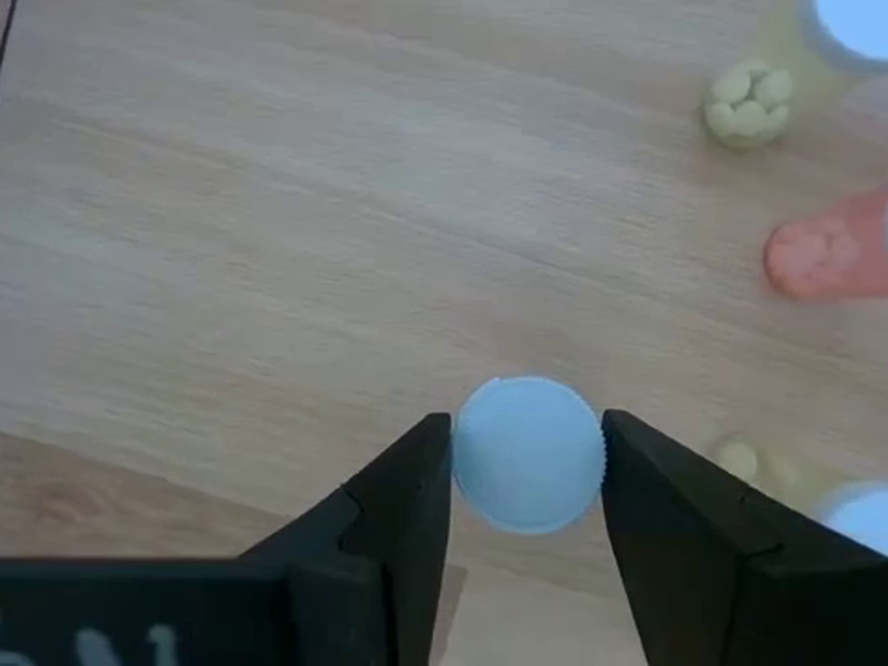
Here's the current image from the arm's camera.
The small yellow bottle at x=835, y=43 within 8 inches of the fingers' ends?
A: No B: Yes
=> B
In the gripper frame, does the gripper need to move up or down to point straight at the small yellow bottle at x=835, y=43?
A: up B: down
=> A
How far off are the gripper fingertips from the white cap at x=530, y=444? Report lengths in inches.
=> 0.5 inches.
